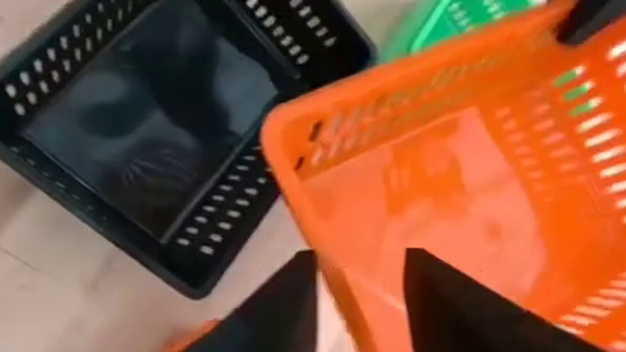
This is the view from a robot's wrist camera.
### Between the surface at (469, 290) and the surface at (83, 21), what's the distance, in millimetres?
173

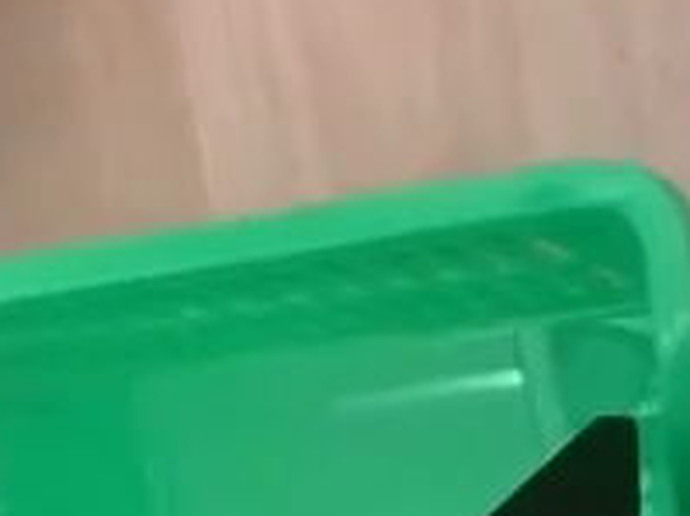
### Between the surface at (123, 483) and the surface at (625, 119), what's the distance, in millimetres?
102

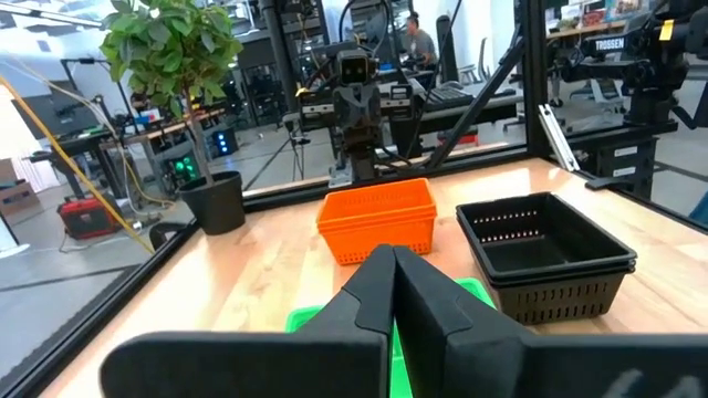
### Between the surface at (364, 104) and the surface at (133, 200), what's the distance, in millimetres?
4756

